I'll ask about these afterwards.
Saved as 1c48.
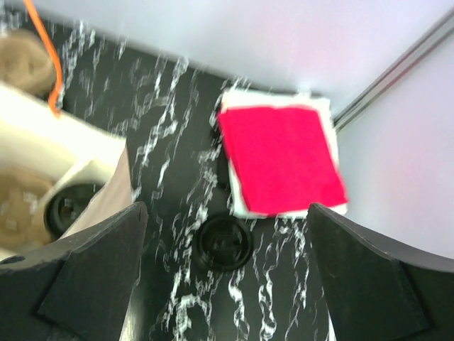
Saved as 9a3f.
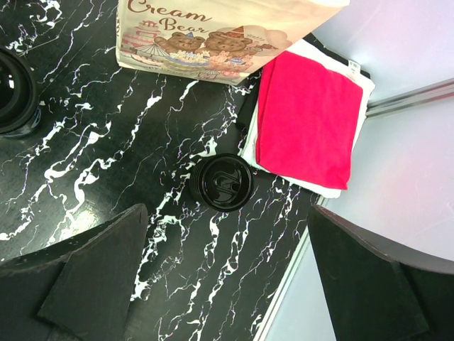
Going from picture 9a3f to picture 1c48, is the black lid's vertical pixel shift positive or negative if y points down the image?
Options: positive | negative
positive
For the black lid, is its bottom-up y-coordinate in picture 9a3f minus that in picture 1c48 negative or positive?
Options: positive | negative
positive
